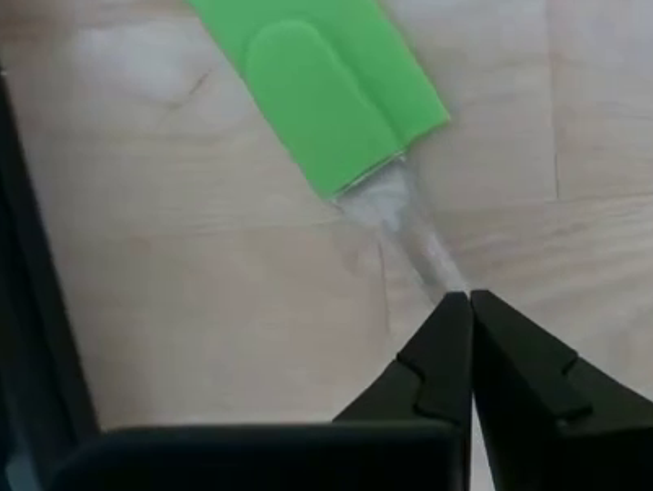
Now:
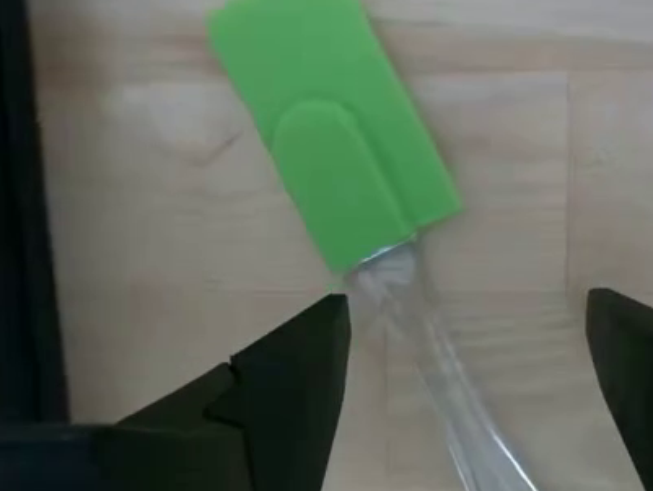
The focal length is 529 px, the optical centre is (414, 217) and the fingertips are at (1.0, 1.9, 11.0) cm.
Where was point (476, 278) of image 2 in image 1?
[469, 192]
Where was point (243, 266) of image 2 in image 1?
[235, 205]
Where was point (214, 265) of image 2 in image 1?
[205, 207]
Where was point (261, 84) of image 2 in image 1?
[227, 12]
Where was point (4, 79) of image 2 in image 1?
out of view
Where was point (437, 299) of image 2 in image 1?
[432, 216]
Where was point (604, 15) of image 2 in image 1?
out of view
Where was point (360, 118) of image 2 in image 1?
[334, 35]
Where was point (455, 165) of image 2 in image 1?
[437, 76]
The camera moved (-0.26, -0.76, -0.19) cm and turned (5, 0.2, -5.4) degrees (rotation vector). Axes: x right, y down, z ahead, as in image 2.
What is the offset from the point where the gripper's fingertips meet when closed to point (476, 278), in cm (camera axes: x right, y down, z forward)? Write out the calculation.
Match in image 1: (469, 192)
Lens distortion: small
Without the rotation = (469, 192) rotated by (-5, -0.2, 5.4) degrees = (467, 243)
Parallax in y = 243 - 278 = -35 px
Pixels from centre = 243 - 217 = 26 px
Depth = (focal length · move down - pixels from centre · move ahead) / parallax = (529 · (-0.76) - 26 · (-0.19)) / (-35) = (-402.04 - (-4.94)) / (-35) = -397.1 / (-35) = 11.3 cm
Right of the camera = (x - centre x) · depth / focal length = (476 - 414) · 11.3 / 529 = 1.3 cm
Down from the camera = (y - centre y) · depth / focal length = (278 - 217) · 11.3 / 529 = 1.3 cm
From the fingertips = (right, down, depth) - fingertips = (1.3, 1.3, 11.3) - (1.0, 1.9, 11.0) = (0.3, -0.6, 0.3) cm
Would the fingertips close on that exact spot? maybe
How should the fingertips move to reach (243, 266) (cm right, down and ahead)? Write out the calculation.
Match in image 1: (235, 205)
Lens distortion: small
Without the rotation = (235, 205) rotated by (-5, -0.2, 5.4) degrees = (233, 234)
Parallax in y = 234 - 266 = -32 px
Pixels from centre = 234 - 217 = 17 px
Depth = (focal length · move down - pixels from centre · move ahead) / parallax = (529 · (-0.76) - 17 · (-0.19)) / (-32) = (-402.04 - (-3.23)) / (-32) = -398.81 / (-32) = 12.5 cm
Right of the camera = (x - centre x) · depth / focal length = (243 - 414) · 12.5 / 529 = -4.0 cm
Down from the camera = (y - centre y) · depth / focal length = (266 - 217) · 12.5 / 529 = 1.2 cm
From the fingertips = (right, down, depth) - fingertips = (-4.0, 1.2, 12.5) - (1.0, 1.9, 11.0) = (-5.0, -0.7, 1.5) cm
Would the fingertips close on that exact spot? no
